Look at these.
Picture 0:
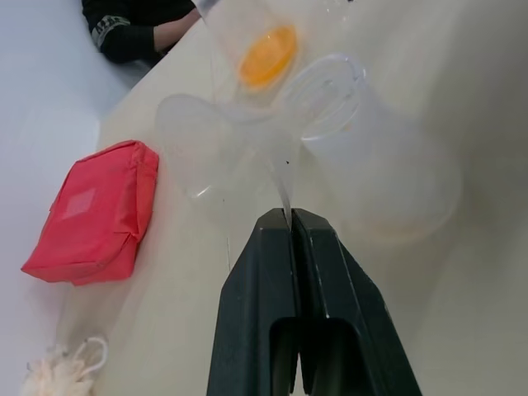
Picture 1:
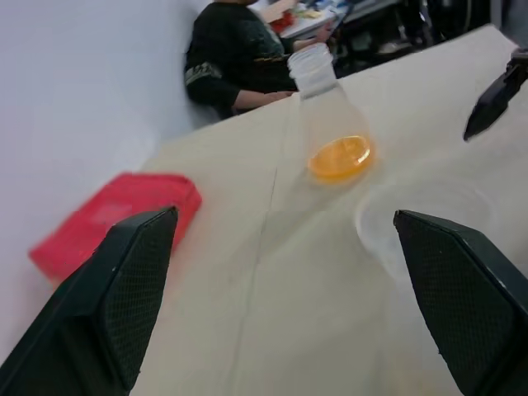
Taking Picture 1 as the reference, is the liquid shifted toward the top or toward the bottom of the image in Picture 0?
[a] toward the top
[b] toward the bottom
[a]

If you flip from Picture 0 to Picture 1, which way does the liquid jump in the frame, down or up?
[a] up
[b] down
[b]

